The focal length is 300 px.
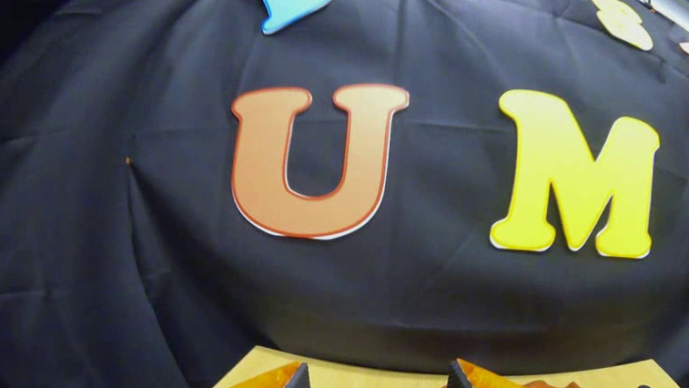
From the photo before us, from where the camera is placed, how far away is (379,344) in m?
0.506

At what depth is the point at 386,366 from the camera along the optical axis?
51.4 cm

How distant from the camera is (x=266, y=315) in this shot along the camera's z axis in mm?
568

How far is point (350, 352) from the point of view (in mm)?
530

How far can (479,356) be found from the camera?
18.00 inches

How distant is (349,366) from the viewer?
0.540 meters

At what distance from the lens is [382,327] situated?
49.7 cm
